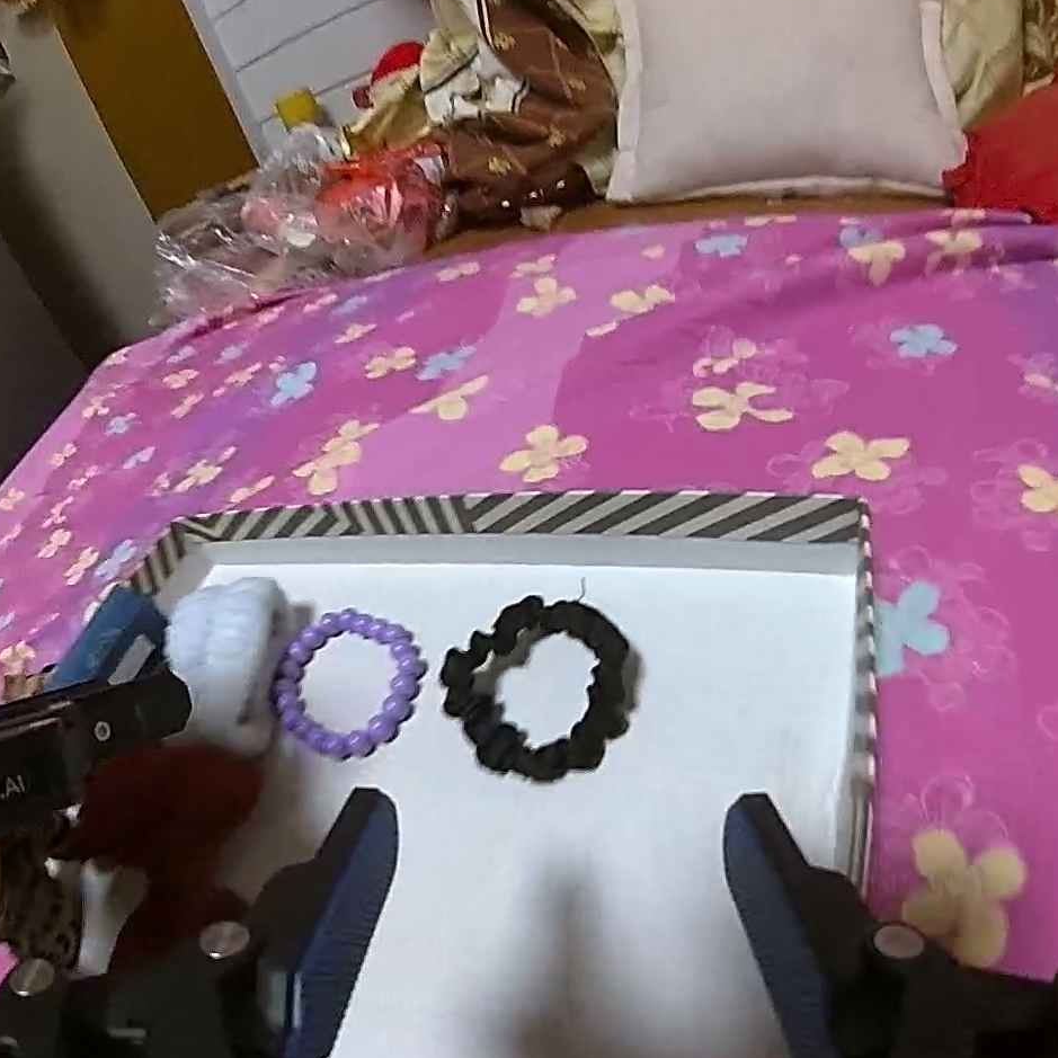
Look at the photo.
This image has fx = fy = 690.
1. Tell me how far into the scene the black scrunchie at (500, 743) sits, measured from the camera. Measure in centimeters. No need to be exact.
22
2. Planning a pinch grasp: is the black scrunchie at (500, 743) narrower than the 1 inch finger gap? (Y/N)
N.
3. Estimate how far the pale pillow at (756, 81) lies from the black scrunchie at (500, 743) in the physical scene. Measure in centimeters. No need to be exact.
75
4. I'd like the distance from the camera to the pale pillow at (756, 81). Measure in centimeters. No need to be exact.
55
